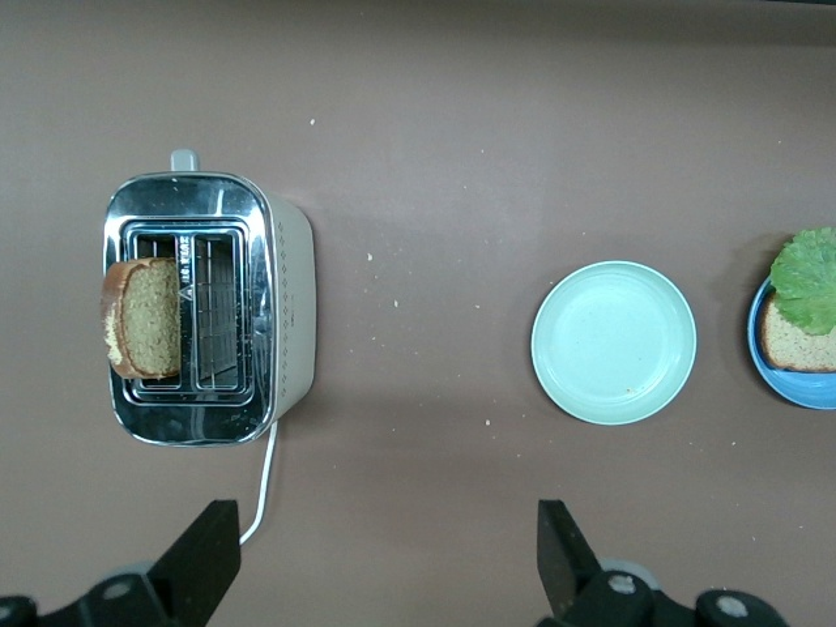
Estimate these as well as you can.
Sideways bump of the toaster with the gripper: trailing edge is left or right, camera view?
Right
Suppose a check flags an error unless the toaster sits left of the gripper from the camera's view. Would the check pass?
Yes
